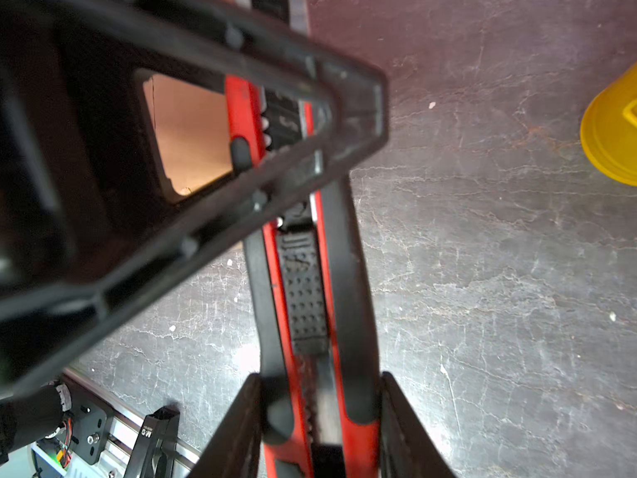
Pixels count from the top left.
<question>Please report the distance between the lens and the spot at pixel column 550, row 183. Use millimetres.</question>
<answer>255 mm</answer>
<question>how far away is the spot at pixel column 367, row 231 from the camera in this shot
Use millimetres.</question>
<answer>301 mm</answer>
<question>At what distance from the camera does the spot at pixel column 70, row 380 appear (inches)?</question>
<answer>16.1 in</answer>
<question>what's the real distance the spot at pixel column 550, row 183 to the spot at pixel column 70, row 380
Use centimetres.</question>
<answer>64.1 cm</answer>
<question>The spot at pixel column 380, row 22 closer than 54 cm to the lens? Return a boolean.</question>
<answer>True</answer>
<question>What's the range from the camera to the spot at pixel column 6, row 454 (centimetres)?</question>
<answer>31.2 cm</answer>
